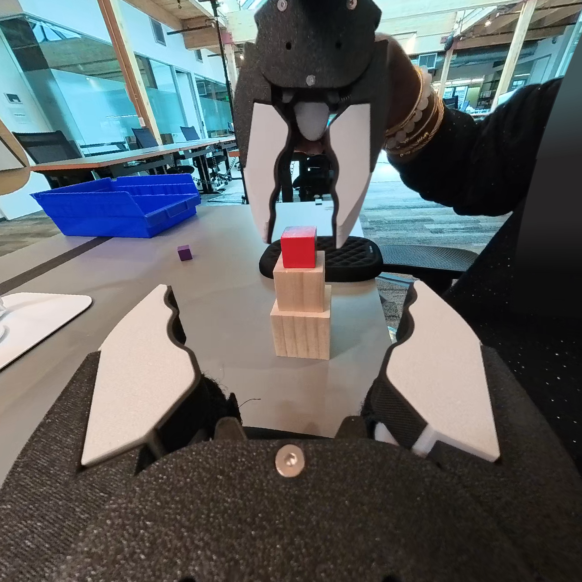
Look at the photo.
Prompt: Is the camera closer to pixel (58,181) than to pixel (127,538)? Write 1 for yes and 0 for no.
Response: 0

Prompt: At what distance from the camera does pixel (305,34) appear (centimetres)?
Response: 14.6

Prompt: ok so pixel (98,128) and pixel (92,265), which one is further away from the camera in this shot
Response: pixel (98,128)

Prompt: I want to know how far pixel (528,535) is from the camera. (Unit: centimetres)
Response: 4.3

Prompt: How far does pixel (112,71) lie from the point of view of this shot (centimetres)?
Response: 454.4

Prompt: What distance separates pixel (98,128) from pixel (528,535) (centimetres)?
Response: 652.0

